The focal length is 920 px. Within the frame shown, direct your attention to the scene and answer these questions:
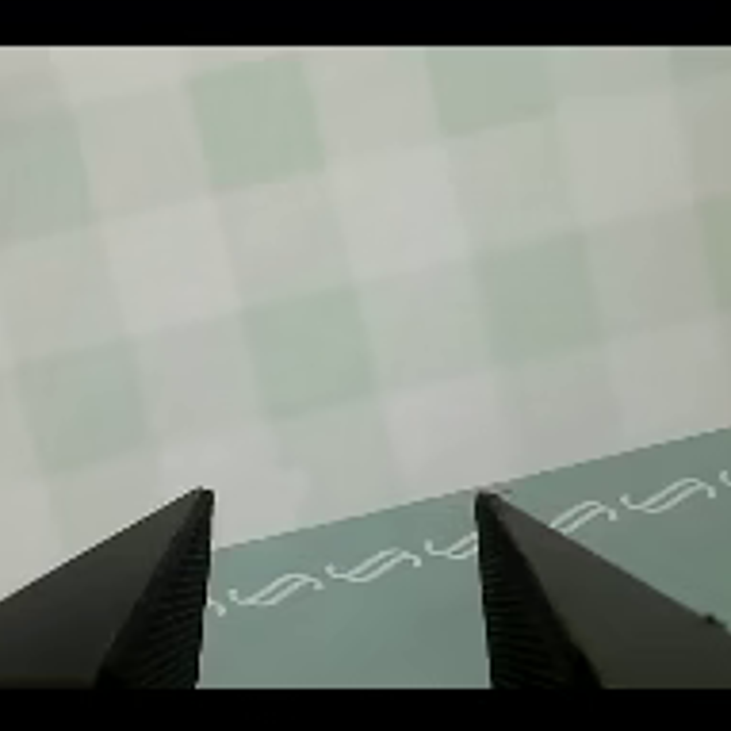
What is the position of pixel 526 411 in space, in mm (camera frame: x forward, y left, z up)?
(310, -54, -15)

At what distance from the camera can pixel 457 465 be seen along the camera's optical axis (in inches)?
12.21

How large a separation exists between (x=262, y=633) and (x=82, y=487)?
7.8 centimetres

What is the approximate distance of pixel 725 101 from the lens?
0.998 feet

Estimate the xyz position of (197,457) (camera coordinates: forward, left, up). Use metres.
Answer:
(0.308, 0.056, -0.031)

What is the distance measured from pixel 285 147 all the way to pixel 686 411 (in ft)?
0.527

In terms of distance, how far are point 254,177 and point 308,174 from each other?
1.8 centimetres

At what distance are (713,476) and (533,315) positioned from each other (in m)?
0.083

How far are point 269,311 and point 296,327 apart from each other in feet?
0.033

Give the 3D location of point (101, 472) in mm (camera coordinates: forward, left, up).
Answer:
(307, 89, -36)

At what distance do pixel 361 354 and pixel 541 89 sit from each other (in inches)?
4.11

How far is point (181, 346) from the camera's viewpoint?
1.000 ft

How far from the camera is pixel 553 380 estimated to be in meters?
0.309

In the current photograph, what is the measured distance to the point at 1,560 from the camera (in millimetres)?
308

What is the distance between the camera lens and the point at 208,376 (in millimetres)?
306

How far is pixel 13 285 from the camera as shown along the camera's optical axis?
0.991 feet

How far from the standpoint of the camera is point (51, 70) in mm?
297

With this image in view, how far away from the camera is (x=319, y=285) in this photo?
305mm
